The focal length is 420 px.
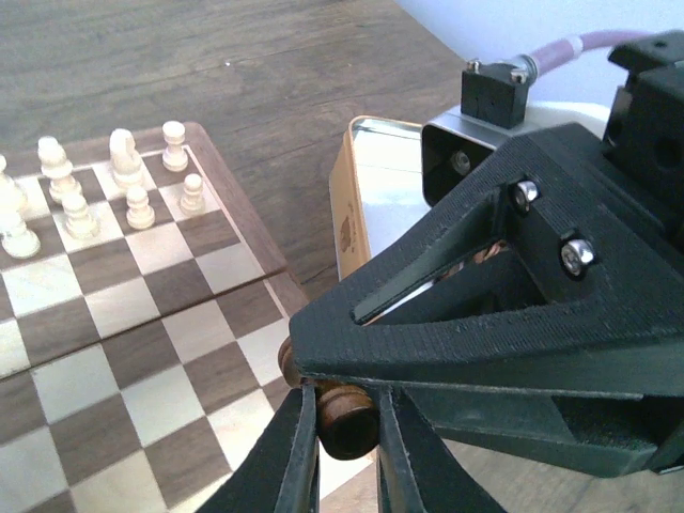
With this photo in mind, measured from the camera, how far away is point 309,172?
0.36 meters

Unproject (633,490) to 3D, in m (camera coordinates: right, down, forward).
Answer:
(0.196, 0.157, 0.282)

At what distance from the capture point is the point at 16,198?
23.6cm

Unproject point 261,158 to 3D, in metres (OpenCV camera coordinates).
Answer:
(-0.071, -0.085, 0.349)

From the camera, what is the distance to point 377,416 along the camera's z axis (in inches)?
3.10

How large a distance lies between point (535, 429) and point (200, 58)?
0.42 metres

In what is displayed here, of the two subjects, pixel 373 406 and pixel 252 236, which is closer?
pixel 373 406

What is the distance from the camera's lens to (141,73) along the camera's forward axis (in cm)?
36.4

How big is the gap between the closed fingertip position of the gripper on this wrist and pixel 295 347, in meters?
0.02

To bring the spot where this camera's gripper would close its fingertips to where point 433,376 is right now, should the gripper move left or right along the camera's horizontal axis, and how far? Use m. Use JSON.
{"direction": "right", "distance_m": 0.017}

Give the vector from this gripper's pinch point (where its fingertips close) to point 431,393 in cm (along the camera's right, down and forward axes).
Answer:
(2.0, -0.2, 0.8)

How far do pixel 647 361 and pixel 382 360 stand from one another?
4.7cm

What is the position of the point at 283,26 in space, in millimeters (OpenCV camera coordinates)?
(-71, -265, 470)

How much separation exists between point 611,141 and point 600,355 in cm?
5.5

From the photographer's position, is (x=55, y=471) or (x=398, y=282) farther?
(x=55, y=471)

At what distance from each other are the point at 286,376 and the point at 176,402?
0.438 feet

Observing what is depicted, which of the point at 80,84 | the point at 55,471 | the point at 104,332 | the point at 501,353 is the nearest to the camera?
the point at 501,353

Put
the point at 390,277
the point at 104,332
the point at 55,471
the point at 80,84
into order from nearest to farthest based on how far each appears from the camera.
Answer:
the point at 390,277 → the point at 55,471 → the point at 104,332 → the point at 80,84

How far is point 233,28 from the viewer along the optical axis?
17.35 inches

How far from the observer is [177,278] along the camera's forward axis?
243mm

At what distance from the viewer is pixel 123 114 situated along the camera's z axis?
13.12 inches

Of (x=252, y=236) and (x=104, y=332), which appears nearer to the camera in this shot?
(x=104, y=332)

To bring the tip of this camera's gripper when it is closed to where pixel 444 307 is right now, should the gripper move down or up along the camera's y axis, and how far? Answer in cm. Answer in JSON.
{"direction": "up", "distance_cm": 2.1}

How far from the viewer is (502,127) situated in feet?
0.48

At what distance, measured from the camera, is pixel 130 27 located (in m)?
0.39

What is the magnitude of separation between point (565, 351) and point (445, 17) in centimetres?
64.9

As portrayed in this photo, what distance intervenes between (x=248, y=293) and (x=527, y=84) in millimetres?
181
